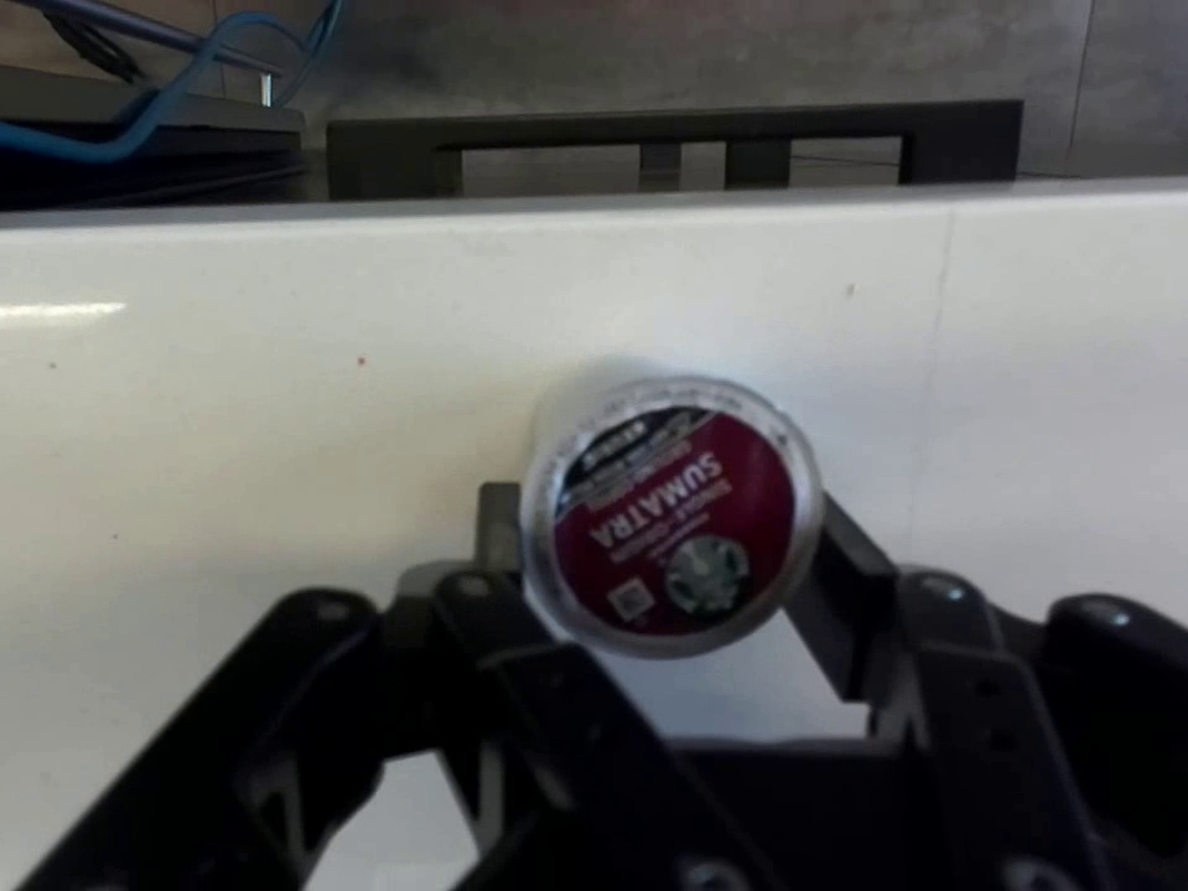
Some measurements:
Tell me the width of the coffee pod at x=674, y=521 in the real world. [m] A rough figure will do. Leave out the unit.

0.05

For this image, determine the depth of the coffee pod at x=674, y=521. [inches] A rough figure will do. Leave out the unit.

6

